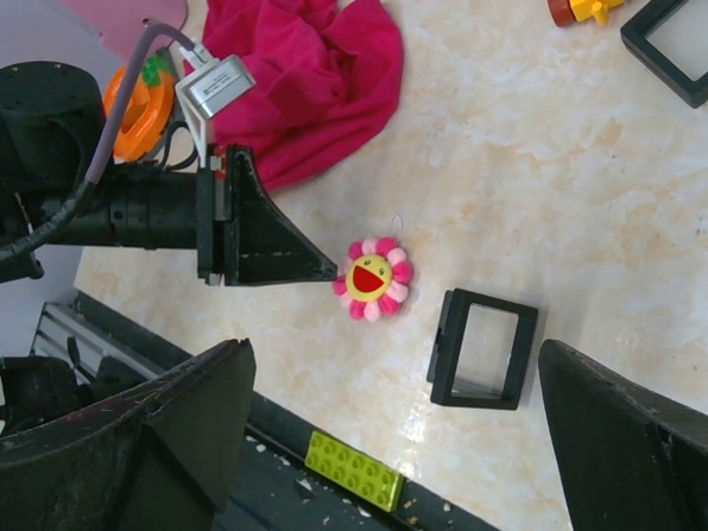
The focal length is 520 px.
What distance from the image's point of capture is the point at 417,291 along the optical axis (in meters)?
0.41

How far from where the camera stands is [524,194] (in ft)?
1.19

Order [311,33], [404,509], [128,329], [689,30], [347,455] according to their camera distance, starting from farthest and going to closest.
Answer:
[128,329], [311,33], [347,455], [404,509], [689,30]

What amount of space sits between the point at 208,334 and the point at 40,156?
28.4 cm

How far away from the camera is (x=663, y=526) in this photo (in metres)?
0.07

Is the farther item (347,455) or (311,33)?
(311,33)

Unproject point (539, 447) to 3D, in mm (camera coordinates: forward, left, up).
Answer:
(324, -123, -120)

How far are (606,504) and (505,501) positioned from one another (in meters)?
0.27

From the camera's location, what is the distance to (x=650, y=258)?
0.30 metres

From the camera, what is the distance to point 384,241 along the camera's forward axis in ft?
1.38

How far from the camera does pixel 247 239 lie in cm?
38.3

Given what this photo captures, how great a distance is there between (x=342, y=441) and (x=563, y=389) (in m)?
0.34

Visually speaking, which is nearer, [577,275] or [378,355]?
[577,275]

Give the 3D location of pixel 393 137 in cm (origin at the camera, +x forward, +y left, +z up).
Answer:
(44.7, -3.6, 11.1)

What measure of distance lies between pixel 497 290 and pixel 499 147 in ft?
0.36

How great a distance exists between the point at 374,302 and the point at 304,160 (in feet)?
0.53

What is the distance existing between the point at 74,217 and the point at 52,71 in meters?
0.09

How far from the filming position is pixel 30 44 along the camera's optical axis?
0.72m

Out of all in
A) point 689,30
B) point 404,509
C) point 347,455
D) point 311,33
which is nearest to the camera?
point 689,30

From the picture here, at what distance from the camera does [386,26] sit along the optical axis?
1.504ft

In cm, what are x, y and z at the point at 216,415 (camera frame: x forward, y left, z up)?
(12.0, 3.1, -3.4)

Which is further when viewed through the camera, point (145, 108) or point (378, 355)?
point (145, 108)

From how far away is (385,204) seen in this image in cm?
44.1
